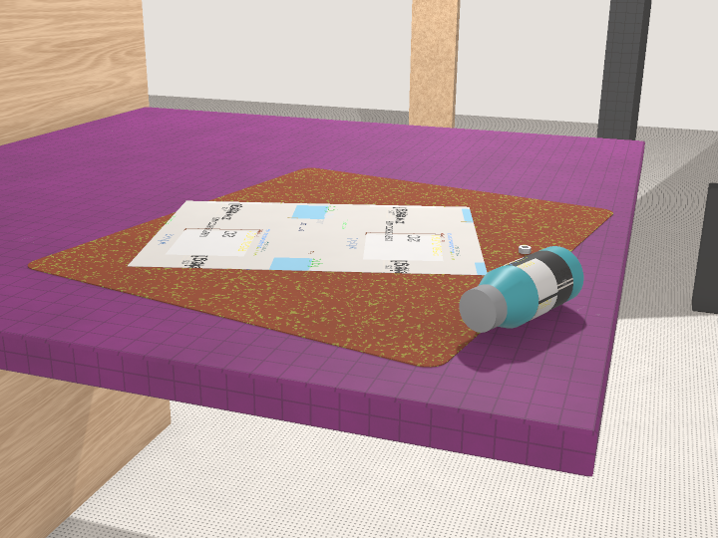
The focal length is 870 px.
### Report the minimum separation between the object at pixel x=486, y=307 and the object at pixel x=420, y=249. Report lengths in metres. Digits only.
0.052

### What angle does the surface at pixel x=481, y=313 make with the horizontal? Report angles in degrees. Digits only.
90

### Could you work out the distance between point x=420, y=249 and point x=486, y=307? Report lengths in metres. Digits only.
0.204

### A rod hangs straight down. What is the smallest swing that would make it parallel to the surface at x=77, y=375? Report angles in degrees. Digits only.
0

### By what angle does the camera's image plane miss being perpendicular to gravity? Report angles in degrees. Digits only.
71

